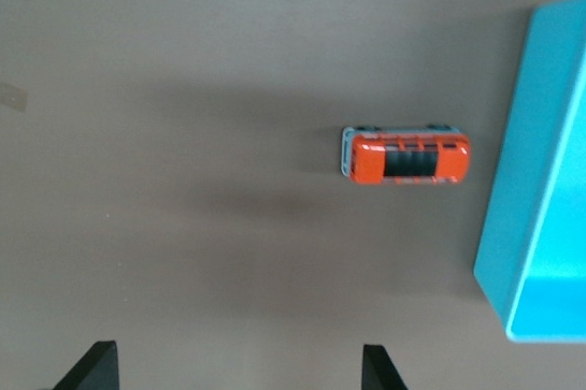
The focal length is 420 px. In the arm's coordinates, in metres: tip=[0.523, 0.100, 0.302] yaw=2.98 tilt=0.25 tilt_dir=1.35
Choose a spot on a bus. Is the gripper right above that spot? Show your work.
Bus: at (405, 155)
Where the gripper would land: (261, 159)
Offset right in the picture ≈ 0.135 m
Offset up in the picture ≈ 0.017 m
Picture right, in the arm's axes = (cos(yaw), sin(yaw)) = (cos(2.98), sin(2.98)) = (-0.987, 0.161)
Picture up, in the arm's axes = (-sin(yaw), cos(yaw)) = (-0.161, -0.987)
Move = offset right × picture right + offset up × picture up = 0.135 × (-0.987, 0.161) + 0.017 × (-0.161, -0.987) = (-0.136, 0.005) m
New position = tip + move = (0.523, 0.100) + (-0.136, 0.005) = (0.387, 0.105) m
Length of the move = √((-0.136)² + 0.005²) = 0.136 m
Lined up (within 0.02 m)? 0.136 ≥ 0.02, so no
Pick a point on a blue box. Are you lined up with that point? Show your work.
Blue box: at (554, 175)
Where the gripper would land: (261, 159)
Offset right in the picture ≈ 0.229 m
Offset up in the picture ≈ 0.018 m (measured parallel to the ground, though from here the point appears below the landing spot)
Picture right, in the arm's axes = (cos(yaw), sin(yaw)) = (cos(2.98), sin(2.98)) = (-0.987, 0.161)
Picture up, in the arm's axes = (-sin(yaw), cos(yaw)) = (-0.161, -0.987)
Move = offset right × picture right + offset up × picture up = 0.229 × (-0.987, 0.161) + 0.018 × (-0.161, -0.987) = (-0.229, 0.019) m
New position = tip + move = (0.523, 0.100) + (-0.229, 0.019) = (0.294, 0.119) m
Length of the move = √((-0.229)² + 0.019²) = 0.230 m
Lined up (within 0.02 m)? 0.230 ≥ 0.02, so no
